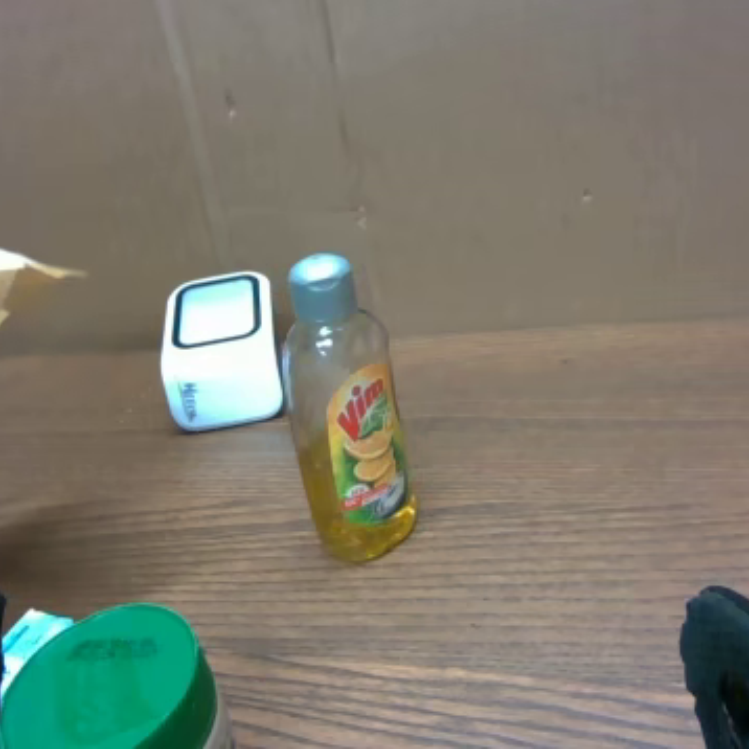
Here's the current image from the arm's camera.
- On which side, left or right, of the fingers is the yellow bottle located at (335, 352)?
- Left, as far as I can tell.
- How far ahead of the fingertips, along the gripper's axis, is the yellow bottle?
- The yellow bottle is 0.232 m ahead.
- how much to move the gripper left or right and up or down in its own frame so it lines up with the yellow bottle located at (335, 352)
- Move the gripper 0.013 m to the left and 0.058 m down.
